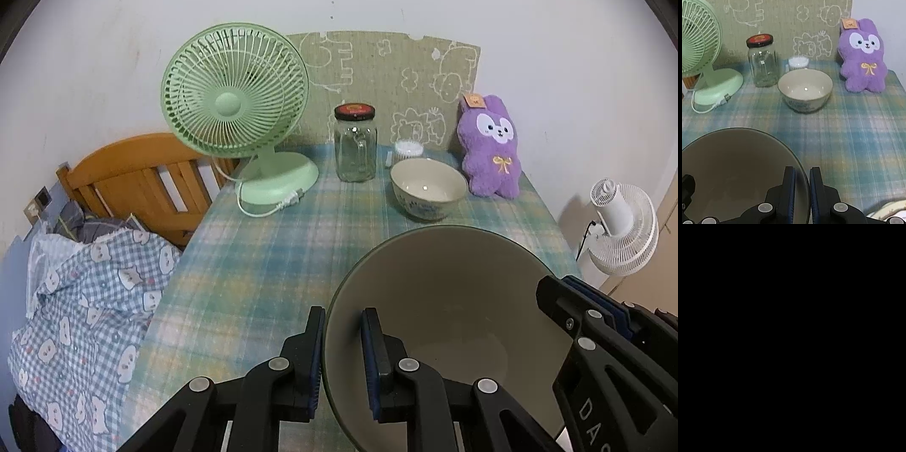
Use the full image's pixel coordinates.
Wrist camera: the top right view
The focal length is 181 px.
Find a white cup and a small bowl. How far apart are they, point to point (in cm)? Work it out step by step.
White cup: pixel (798, 62), depth ≈ 45.8 cm
Small bowl: pixel (805, 89), depth ≈ 44.4 cm
Offset across the image ≈ 7.9 cm
Depth offset = 45.8 - 44.4 = 1.4 cm
Distance = √(offset across the image² + depth offset²) = √(7.9² + 1.4²) = 8.0 cm
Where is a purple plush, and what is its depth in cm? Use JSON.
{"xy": [864, 57], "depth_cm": 43.3}
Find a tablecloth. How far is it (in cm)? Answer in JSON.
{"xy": [872, 131], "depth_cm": 39.2}
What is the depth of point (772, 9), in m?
0.45
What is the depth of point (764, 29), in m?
0.50
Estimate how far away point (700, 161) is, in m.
0.14
